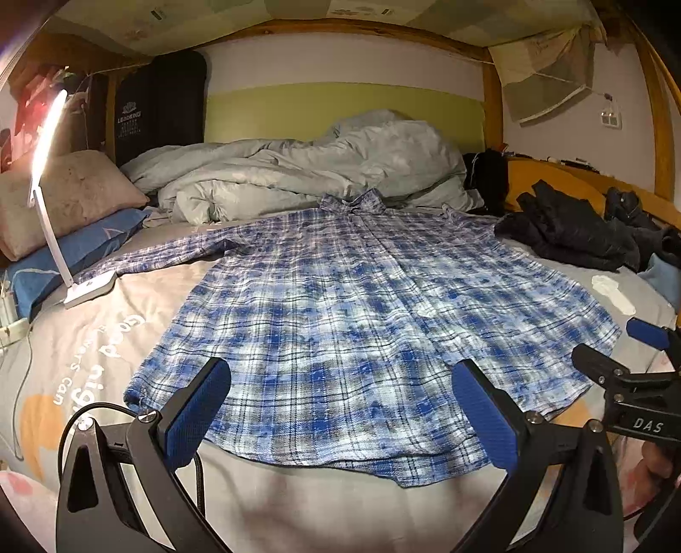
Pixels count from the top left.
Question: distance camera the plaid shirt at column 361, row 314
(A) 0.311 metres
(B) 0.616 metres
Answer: A

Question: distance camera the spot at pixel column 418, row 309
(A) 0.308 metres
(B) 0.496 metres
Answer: A

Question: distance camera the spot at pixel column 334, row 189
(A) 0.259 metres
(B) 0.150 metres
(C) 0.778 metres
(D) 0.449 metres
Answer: C

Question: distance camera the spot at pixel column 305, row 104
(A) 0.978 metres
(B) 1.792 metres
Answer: A

